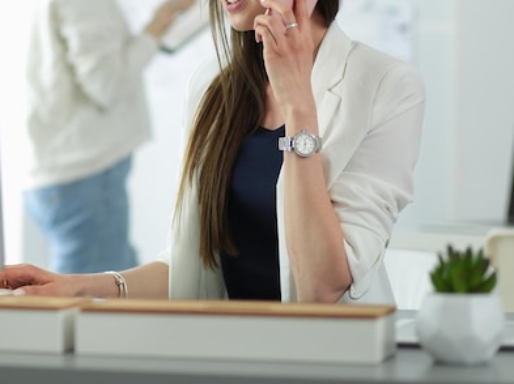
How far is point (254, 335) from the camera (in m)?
2.744
